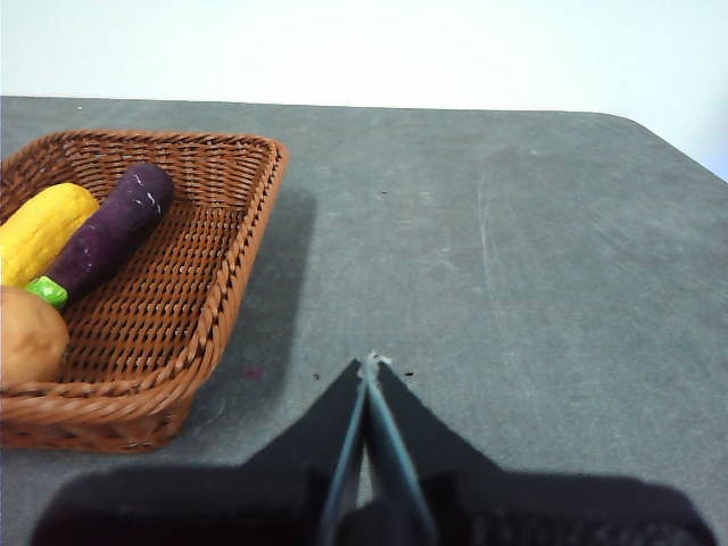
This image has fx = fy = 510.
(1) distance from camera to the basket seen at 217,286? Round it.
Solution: 26 cm
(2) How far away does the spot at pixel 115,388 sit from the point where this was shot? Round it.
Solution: 19 cm
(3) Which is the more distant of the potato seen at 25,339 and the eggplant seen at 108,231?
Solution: the eggplant
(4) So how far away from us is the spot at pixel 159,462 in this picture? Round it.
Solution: 24 cm
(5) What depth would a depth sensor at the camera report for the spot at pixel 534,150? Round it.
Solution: 60 cm
